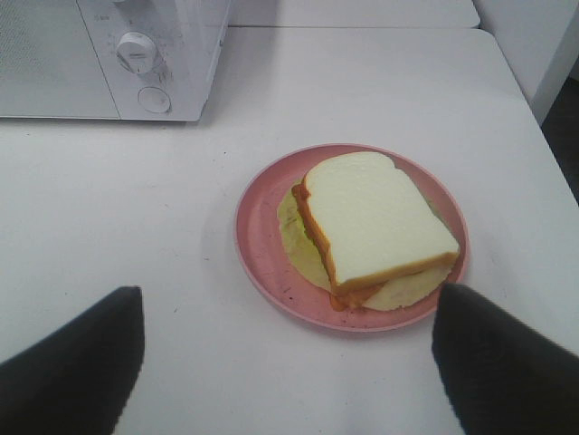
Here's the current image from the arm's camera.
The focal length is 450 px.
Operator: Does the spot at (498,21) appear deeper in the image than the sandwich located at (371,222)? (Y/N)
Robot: Y
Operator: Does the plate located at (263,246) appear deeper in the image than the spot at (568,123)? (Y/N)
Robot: N
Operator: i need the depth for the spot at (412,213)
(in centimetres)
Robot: Approximately 39.2 centimetres
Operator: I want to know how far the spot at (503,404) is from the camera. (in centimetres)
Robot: Approximately 8.9 centimetres
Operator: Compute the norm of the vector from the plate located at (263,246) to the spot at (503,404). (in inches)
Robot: Approximately 13.5 inches
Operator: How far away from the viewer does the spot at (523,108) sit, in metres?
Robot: Approximately 0.562 metres
